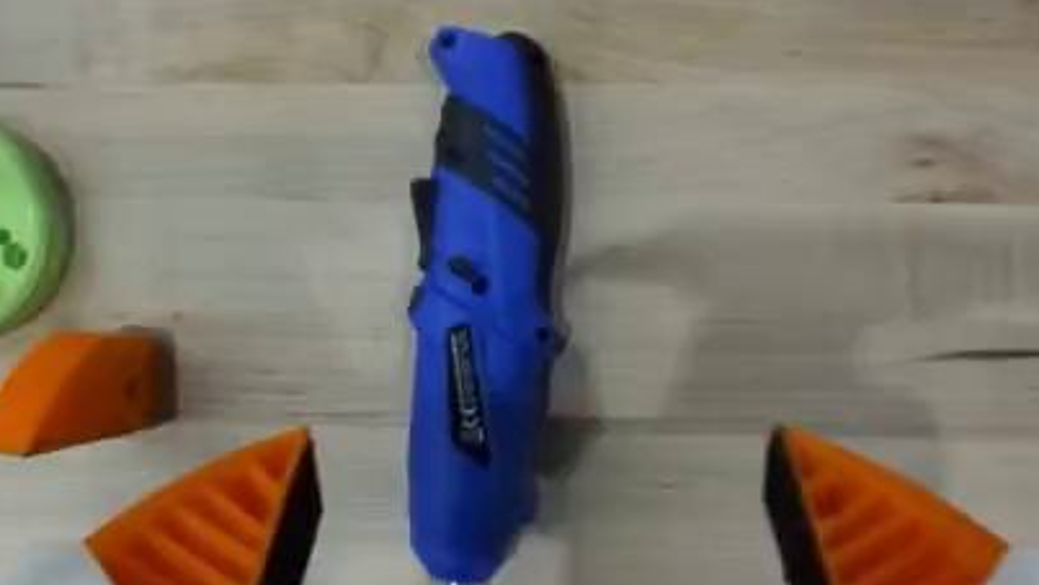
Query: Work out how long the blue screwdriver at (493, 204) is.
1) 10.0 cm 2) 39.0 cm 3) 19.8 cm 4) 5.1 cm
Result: 3) 19.8 cm
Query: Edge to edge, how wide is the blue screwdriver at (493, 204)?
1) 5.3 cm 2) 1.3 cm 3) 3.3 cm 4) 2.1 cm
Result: 1) 5.3 cm
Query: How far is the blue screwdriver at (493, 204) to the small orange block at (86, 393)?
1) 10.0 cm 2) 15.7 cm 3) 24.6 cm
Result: 2) 15.7 cm
